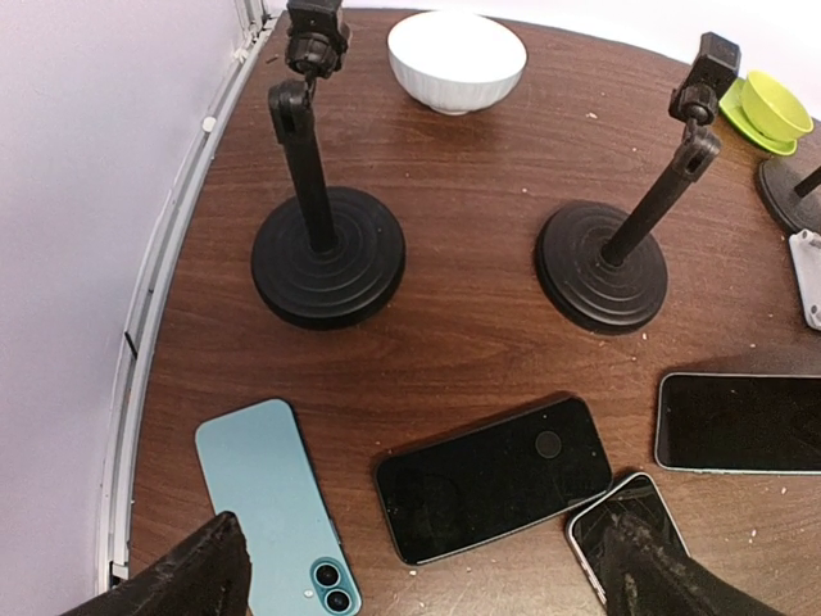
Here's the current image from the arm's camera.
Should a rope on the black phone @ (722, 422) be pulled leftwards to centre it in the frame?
Yes.

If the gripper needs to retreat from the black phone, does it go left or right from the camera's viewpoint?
Left.

